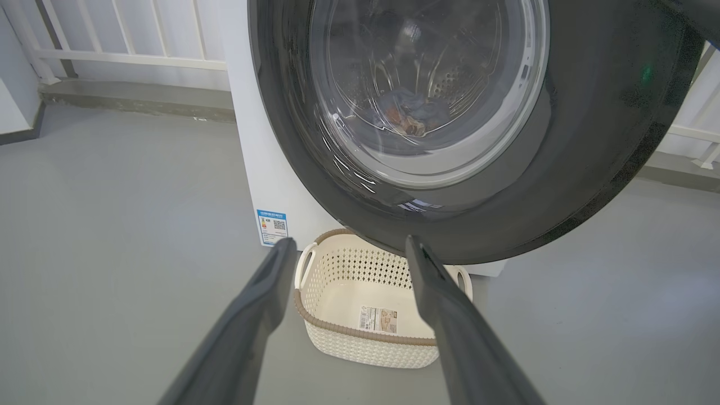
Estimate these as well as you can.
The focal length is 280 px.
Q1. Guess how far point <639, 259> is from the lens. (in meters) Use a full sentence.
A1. Relative to the camera, point <639, 259> sits at a depth of 0.757 meters.

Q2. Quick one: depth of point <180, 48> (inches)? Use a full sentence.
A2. From the viewpoint of this photo, point <180, 48> is 45.1 inches away.

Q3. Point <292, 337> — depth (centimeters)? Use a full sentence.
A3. Point <292, 337> is at a depth of 50.5 centimeters.

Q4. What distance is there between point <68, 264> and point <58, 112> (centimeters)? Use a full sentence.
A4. The vector from point <68, 264> to point <58, 112> has a length of 109.6 centimeters.

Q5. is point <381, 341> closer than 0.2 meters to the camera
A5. no

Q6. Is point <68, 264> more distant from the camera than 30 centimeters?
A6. yes

